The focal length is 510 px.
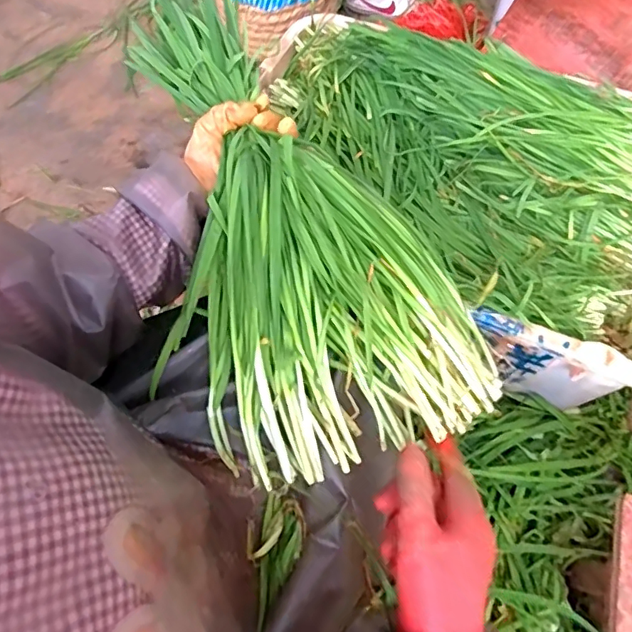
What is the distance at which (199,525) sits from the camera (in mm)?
381

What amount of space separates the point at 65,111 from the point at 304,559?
117.8 cm

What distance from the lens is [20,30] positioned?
1.248 metres

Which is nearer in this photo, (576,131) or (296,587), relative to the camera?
(296,587)

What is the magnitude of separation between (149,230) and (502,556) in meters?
0.550

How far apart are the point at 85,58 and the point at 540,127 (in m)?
1.137

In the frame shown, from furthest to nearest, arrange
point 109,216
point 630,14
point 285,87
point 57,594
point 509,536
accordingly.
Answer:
point 630,14, point 285,87, point 509,536, point 109,216, point 57,594

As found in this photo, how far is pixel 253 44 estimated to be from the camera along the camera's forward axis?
1154 millimetres

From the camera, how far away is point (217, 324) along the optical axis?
43.5 cm

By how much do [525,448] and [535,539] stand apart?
112mm

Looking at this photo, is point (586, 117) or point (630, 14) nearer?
point (586, 117)

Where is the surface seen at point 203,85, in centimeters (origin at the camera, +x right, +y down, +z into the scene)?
(-10.8, -22.1, 45.1)

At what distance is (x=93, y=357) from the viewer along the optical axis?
0.401m

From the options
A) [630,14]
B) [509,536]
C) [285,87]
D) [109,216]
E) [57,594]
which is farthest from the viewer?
[630,14]

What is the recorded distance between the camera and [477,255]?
0.669 m

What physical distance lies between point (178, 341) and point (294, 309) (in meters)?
0.115

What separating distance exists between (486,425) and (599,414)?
242 millimetres

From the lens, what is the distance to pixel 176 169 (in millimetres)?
441

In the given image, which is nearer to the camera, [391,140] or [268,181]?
[268,181]

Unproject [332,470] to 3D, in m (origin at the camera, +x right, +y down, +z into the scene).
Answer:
(0.012, 0.132, 0.474)

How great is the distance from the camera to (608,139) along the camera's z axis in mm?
688

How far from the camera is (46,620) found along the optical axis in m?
0.226

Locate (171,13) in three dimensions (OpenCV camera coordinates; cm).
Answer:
(-14.4, -30.2, 46.0)
